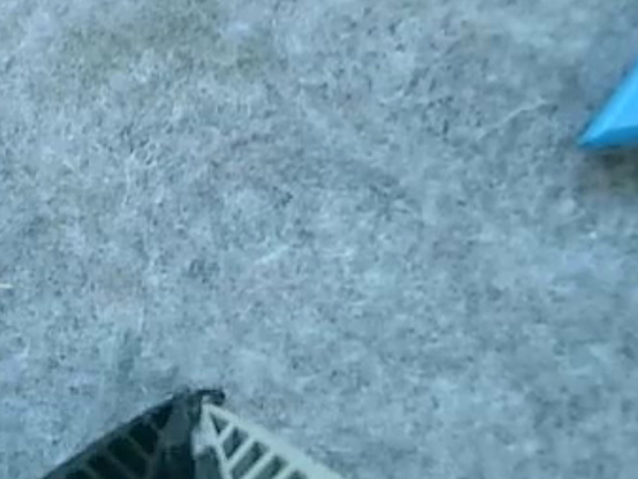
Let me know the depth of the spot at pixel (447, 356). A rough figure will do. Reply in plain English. 0.13m, roughly.
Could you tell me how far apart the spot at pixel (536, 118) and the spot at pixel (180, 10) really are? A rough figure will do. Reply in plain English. About 0.06m, straight-line.
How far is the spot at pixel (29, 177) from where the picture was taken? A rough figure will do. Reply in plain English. I'd estimate 0.14m.
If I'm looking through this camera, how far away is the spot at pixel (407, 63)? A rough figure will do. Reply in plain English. It's about 0.14m away.
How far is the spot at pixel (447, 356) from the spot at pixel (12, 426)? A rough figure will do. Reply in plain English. Roughly 0.07m in a straight line.
